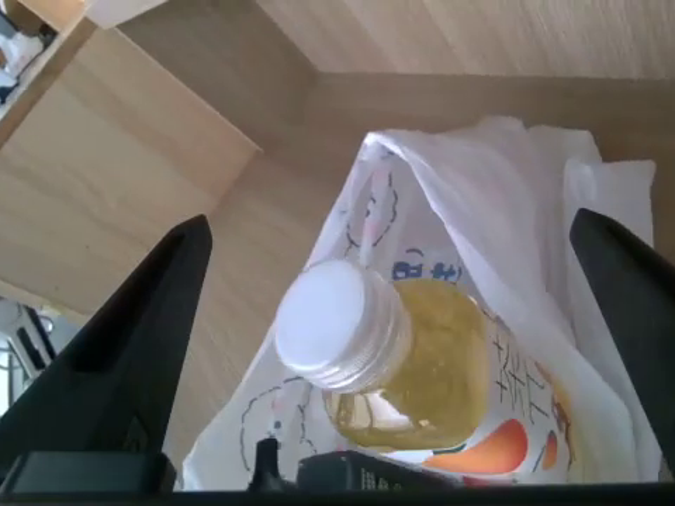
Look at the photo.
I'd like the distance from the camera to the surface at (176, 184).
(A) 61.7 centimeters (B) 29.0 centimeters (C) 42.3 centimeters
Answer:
A
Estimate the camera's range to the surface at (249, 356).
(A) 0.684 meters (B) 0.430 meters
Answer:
B
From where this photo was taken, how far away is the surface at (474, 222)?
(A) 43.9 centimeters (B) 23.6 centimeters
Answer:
B
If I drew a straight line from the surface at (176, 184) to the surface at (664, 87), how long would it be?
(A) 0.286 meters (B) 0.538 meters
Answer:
B
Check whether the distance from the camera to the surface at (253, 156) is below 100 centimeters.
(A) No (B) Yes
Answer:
B
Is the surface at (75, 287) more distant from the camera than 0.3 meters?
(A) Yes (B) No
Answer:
A
